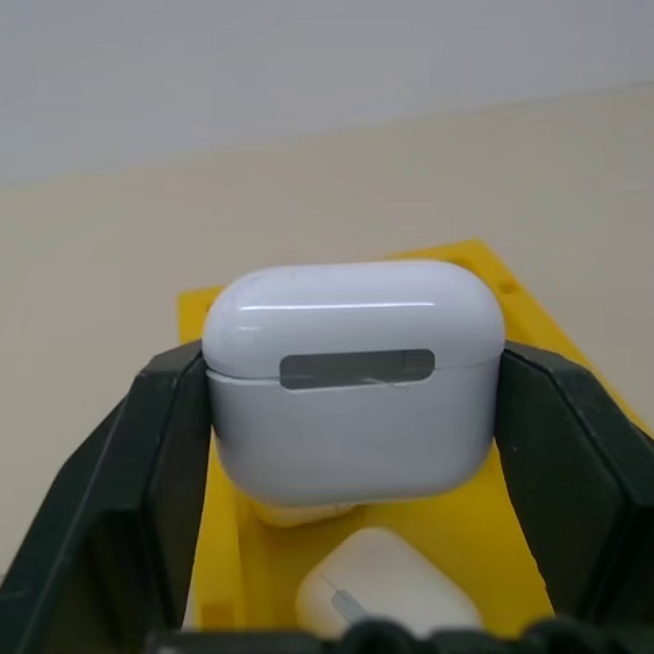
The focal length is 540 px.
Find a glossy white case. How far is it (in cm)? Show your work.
Location: (352, 375)
Edges: (211, 391), (496, 374)
Size in the image = sqrt((496 - 211)^2 + (391 - 374)^2) = 286 px
Real size: about 4.7 cm
Distance from the camera = focal length * real size / size in the image = 540 * 4.7 / 286 = 8.9 cm
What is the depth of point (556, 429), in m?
0.072
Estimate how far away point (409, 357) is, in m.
0.085
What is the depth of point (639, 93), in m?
0.533
